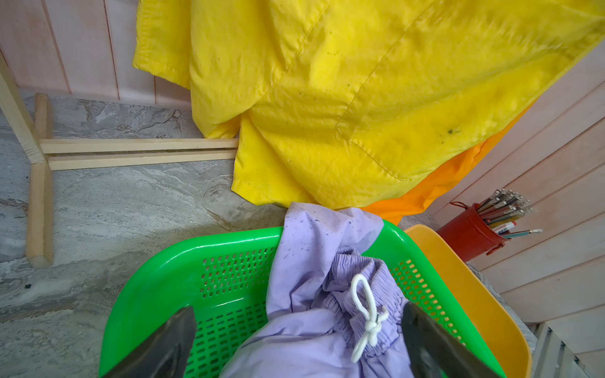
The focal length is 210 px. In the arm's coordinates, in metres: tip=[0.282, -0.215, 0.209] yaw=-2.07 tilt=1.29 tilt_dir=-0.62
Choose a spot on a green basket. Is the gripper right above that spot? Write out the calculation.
Green basket: at (196, 242)
Where the gripper would land: (235, 371)
Offset right in the picture ≈ -0.063 m
Offset up in the picture ≈ 0.081 m
Picture right, in the arm's axes = (cos(yaw), sin(yaw)) = (cos(-2.07), sin(-2.07)) = (-0.479, -0.878)
Picture up, in the arm's axes = (-sin(yaw), cos(yaw)) = (0.878, -0.479)
Move = offset right × picture right + offset up × picture up = -0.063 × (-0.479, -0.878) + 0.081 × (0.878, -0.479) = (0.101, 0.017) m
New position = tip + move = (0.282, -0.215) + (0.101, 0.017) = (0.383, -0.198) m
Distance to move = √(0.101² + 0.017²) = 0.102 m
Lined up (within 0.02 m)? 0.102 ≥ 0.02, so no
